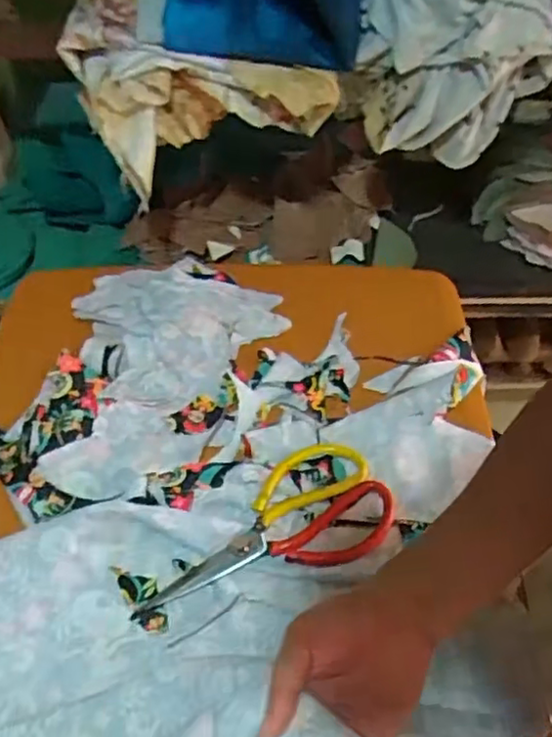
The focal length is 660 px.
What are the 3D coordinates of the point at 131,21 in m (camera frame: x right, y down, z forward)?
(-0.125, -0.304, 0.605)

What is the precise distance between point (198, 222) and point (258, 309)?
22.1 cm

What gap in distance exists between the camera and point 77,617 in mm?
511

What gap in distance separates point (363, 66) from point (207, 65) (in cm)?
14.6

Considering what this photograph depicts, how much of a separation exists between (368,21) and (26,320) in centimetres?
46.4

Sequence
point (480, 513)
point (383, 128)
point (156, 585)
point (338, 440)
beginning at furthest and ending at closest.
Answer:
point (383, 128), point (338, 440), point (156, 585), point (480, 513)

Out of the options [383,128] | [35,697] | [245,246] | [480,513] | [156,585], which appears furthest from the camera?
[245,246]

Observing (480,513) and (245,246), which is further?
(245,246)

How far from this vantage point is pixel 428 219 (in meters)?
0.863

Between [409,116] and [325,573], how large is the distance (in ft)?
1.428

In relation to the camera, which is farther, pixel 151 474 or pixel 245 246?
pixel 245 246

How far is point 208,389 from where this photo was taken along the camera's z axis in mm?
629

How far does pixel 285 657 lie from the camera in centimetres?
34.7

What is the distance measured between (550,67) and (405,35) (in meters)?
0.145

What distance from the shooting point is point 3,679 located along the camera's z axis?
48.4 cm

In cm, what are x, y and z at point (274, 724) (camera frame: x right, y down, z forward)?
(-0.1, 18.1, 32.9)

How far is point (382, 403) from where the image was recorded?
59.3 centimetres

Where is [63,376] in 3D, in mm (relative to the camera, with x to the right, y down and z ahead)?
(-189, 8, 611)

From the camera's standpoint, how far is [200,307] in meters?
0.663

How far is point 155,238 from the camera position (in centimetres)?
82.5

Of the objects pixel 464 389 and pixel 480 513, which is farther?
pixel 464 389

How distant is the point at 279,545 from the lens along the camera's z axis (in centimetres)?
52.8

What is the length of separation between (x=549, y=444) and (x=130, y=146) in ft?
1.574
